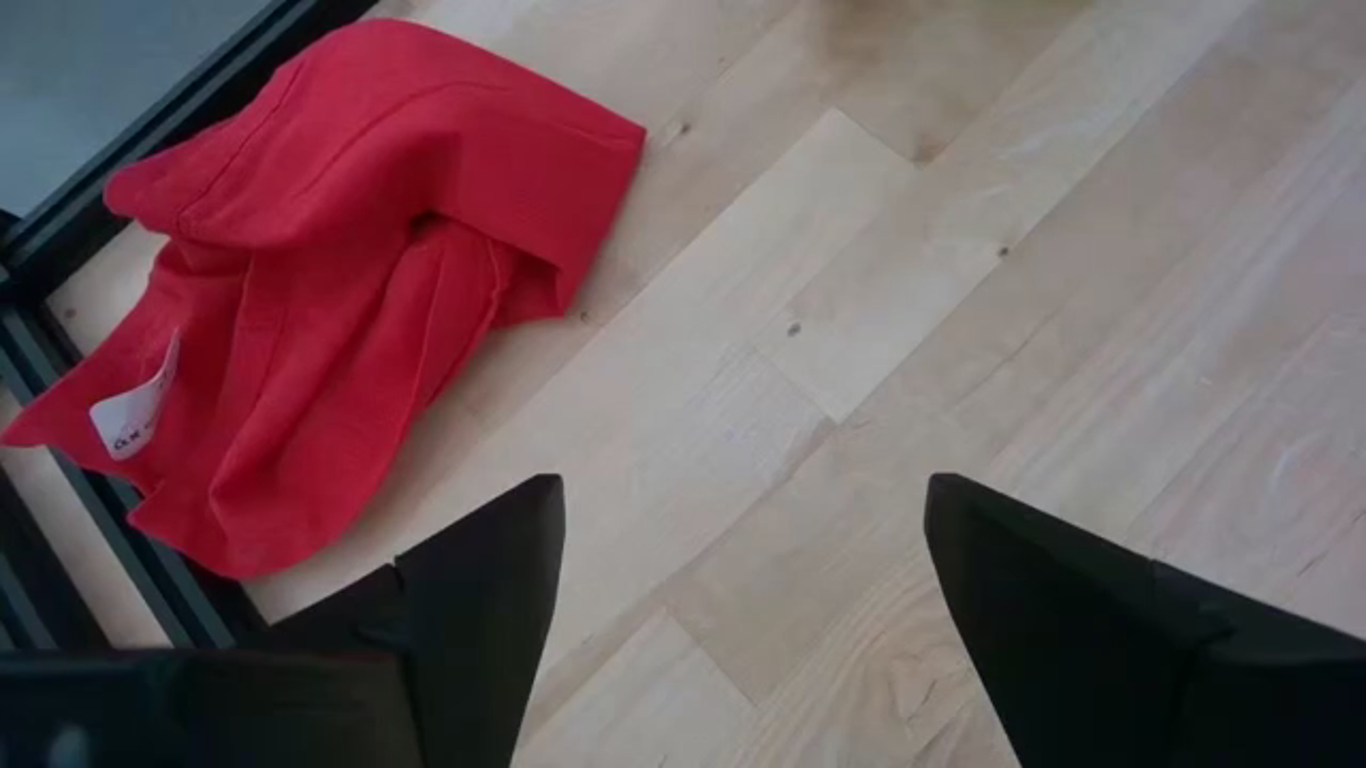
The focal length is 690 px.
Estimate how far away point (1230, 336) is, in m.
0.243
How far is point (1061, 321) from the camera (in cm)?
25.2
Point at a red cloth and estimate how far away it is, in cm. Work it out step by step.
Location: (344, 280)
Opposite edges: (116, 173), (460, 368)
Size in pixels = √((460 - 116)² + (368 - 173)²) = 395 px
True size ≈ 14.0 cm
Depth = focal length · true size / size in pixels = 690 · 14.0 / 395 = 24.5 cm
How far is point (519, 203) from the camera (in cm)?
25.3
